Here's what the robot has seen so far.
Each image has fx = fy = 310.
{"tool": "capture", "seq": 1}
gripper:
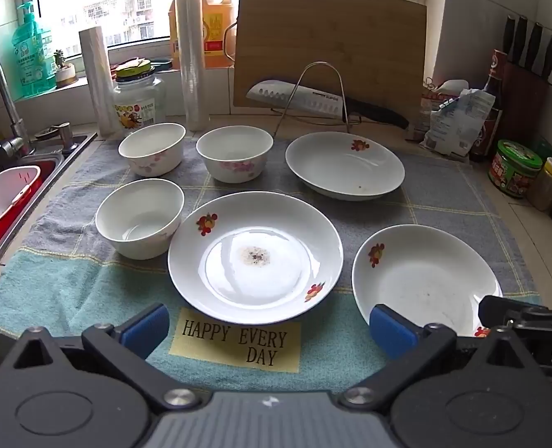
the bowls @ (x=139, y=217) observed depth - 362 millimeters
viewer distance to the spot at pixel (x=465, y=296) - 294 millimeters
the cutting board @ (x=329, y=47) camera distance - 478 millimeters
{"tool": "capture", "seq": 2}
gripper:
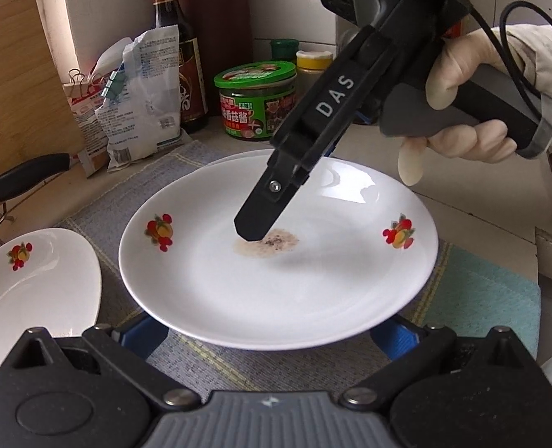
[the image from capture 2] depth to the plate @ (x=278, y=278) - 159 millimeters
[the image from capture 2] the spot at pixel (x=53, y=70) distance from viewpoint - 238 millimeters
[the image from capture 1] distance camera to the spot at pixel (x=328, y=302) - 301 millimeters
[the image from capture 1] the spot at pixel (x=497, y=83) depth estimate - 435 millimeters
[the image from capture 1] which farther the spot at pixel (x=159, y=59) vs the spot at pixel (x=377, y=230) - the spot at pixel (x=159, y=59)
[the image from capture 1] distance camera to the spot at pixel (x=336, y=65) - 490 millimeters
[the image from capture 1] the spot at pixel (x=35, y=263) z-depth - 317 millimeters
